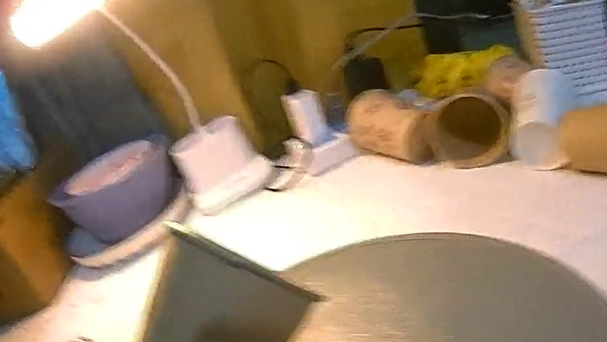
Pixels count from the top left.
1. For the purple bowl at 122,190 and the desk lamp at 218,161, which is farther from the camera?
The desk lamp.
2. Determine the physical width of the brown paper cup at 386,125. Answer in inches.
2.3 in.
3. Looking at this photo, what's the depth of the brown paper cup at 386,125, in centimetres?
43.5 cm.
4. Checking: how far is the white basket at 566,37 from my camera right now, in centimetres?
43.3 cm.
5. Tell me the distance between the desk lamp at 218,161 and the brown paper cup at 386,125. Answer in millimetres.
211 mm.
